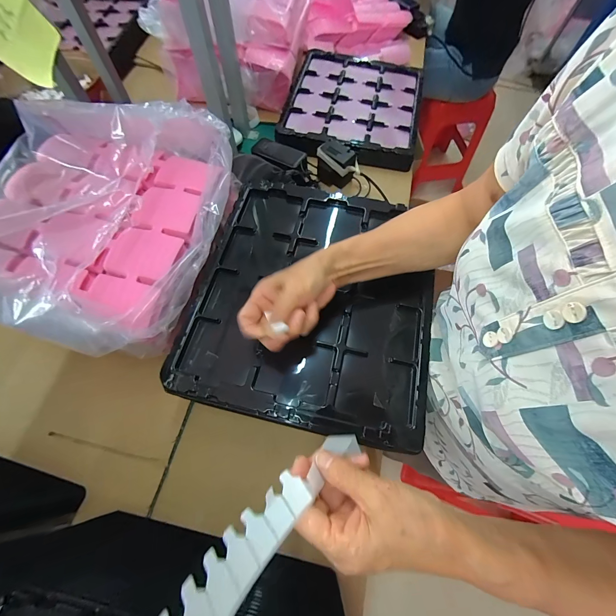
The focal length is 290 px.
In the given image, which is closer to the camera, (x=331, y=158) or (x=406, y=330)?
(x=406, y=330)

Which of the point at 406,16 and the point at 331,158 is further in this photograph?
the point at 406,16

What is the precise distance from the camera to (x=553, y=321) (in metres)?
0.188

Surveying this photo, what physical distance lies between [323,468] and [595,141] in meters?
0.299

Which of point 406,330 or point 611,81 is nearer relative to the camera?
point 611,81

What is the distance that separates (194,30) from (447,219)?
2.583 feet

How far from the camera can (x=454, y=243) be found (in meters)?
0.364

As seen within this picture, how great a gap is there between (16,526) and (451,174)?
72.65 inches

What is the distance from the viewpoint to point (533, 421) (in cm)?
20.0

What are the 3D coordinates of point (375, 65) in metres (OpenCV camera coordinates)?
(0.186, -0.670, 0.810)

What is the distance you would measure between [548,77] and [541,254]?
7.793 ft

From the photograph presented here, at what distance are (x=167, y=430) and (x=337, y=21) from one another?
1201 mm

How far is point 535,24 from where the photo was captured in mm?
1807

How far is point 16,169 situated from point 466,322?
0.663 metres

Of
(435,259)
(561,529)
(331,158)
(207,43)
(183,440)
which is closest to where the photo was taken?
(561,529)

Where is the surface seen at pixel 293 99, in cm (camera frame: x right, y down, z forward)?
(-3.6, -52.7, 74.2)

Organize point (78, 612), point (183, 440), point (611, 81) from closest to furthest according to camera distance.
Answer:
point (611, 81), point (78, 612), point (183, 440)

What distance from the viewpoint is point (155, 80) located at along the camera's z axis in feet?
2.964

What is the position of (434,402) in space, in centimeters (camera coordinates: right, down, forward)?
(16.8, 12.6, 38.8)

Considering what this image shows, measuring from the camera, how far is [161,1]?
0.645 metres

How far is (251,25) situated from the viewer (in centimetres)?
66.4

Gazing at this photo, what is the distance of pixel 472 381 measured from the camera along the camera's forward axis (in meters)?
0.263

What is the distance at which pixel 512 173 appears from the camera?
28.0 cm
